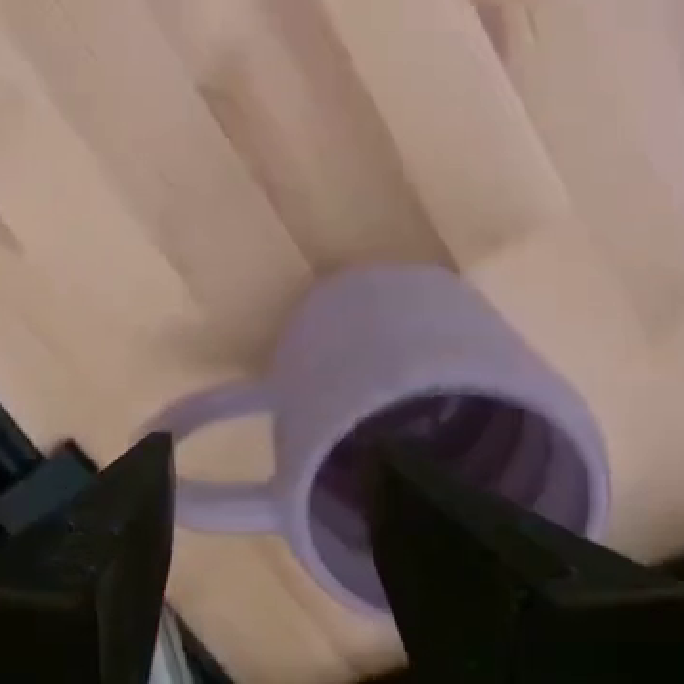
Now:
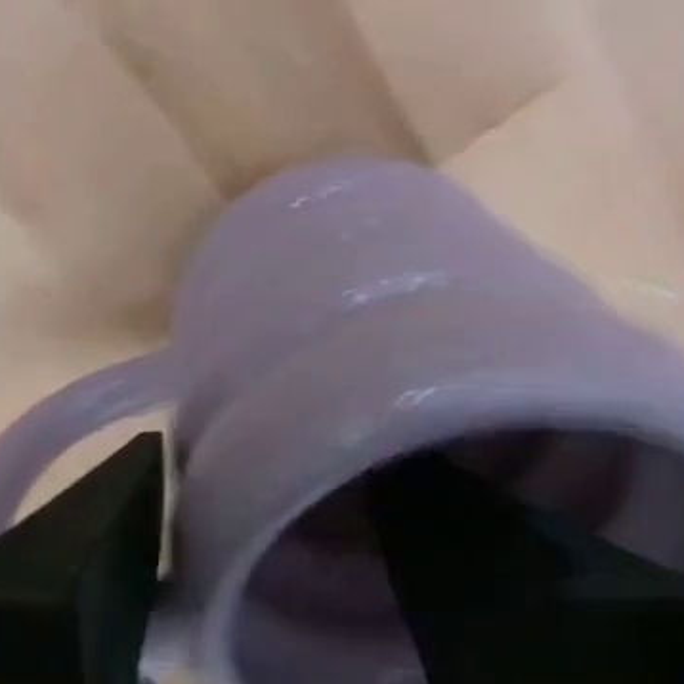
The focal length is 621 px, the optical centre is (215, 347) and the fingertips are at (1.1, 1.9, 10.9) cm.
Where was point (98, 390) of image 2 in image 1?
[220, 398]
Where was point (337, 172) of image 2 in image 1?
[391, 268]
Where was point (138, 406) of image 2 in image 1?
[246, 407]
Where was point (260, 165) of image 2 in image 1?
[340, 259]
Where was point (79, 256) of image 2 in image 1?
[216, 307]
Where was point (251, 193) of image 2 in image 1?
[334, 278]
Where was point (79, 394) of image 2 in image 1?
[205, 399]
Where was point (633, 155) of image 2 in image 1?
[600, 275]
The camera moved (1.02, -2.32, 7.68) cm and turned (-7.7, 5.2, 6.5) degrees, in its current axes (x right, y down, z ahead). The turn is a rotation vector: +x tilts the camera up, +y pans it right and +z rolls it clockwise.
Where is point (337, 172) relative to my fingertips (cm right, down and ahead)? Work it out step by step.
Same point in image 1: (391, 268)
Lens distortion: small, but the shift is too small to rely on once the turn is undone
Estimated depth ≈ 13.8 cm
Right of the camera = (x - centre x) · depth / focal length = (337 - 215) · 13.8 / 621 = 2.7 cm
Down from the camera = (y - centre y) · depth / focal length = (172 - 347) · 13.8 / 621 = -3.9 cm
From the fingertips = (right, down, depth) - fingertips = (2.7, -3.9, 13.8) - (1.1, 1.9, 10.9) = (1.6, -5.8, 2.9) cm
Would the fingertips close on that exact spot? no
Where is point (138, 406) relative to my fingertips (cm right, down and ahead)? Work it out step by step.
Same point in image 1: (246, 407)
Lens distortion: small
Corrected for the turn = (246, 407) rotated by (7.7, -5.2, -6.5) degrees = (191, 323)
Shift in y = 323 - 406 = -83 px
Pixels from centre = 323 - 347 = -24 px
Depth = (focal length · move down - pixels from centre · move ahead) / shift = (621 · (-2.32) - (-24) · 7.68) / (-83) = (-1440.72 - (-184.32)) / (-83) = -1256.4 / (-83) = 15.1 cm
Right of the camera = (x - centre x) · depth / focal length = (138 - 215) · 15.1 / 621 = -1.9 cm
Down from the camera = (y - centre y) · depth / focal length = (406 - 347) · 15.1 / 621 = 1.4 cm
From the fingertips = (right, down, depth) - fingertips = (-1.9, 1.4, 15.1) - (1.1, 1.9, 10.9) = (-3.0, -0.5, 4.2) cm
Would the fingertips close on that exact spot? no
